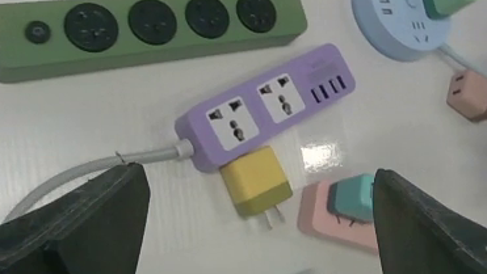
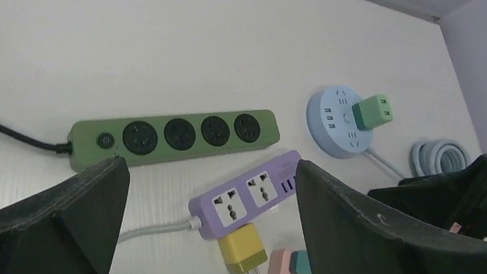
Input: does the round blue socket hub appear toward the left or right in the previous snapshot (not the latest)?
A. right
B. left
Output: A
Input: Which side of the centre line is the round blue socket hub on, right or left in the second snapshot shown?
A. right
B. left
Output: A
